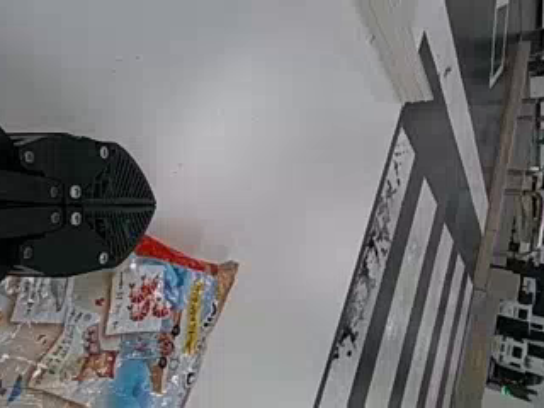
what's the real distance the spot at pixel 204,153 to the spot at pixel 175,143
Give it in m. Digits only.
Answer: 0.03
What's the depth of the spot at pixel 415,255 in this frame? Give it in m. Digits only.
Answer: 3.18
Checking: how far is the spot at pixel 204,153 from my camera right now? Give it in m. Digits only.
Answer: 0.28
